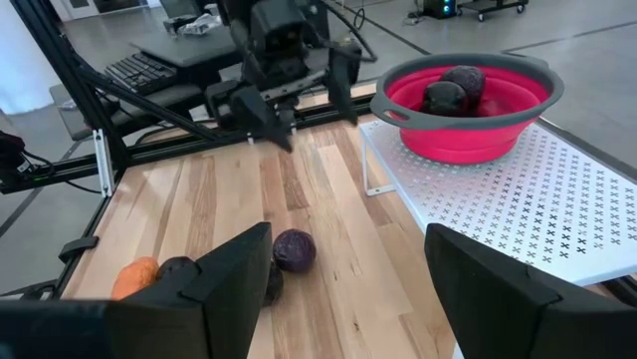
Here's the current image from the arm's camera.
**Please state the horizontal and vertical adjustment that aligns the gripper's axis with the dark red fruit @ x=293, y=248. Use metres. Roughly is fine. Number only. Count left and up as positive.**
0.05, -0.19

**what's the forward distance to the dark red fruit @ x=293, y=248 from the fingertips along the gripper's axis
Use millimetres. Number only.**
285

